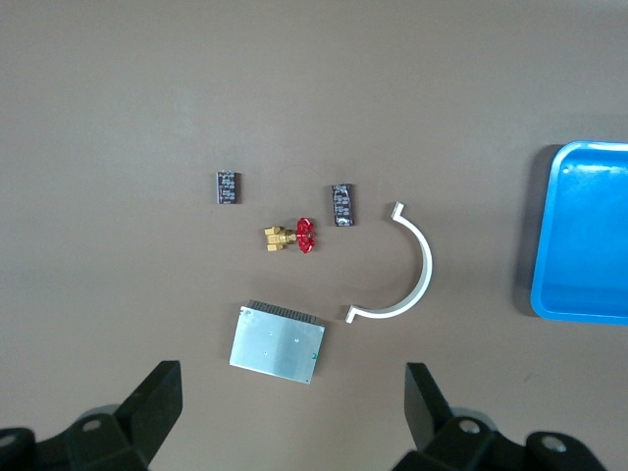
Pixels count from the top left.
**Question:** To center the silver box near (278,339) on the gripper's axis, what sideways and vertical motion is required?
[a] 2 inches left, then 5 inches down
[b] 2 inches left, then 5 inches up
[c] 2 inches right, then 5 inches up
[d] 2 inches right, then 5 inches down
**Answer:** [a]

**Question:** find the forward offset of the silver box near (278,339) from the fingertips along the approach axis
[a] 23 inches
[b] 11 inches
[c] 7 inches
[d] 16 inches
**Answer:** [d]

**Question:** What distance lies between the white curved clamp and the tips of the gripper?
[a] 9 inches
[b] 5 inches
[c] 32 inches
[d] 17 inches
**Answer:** [d]

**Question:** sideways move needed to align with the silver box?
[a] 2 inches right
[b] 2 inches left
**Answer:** [b]

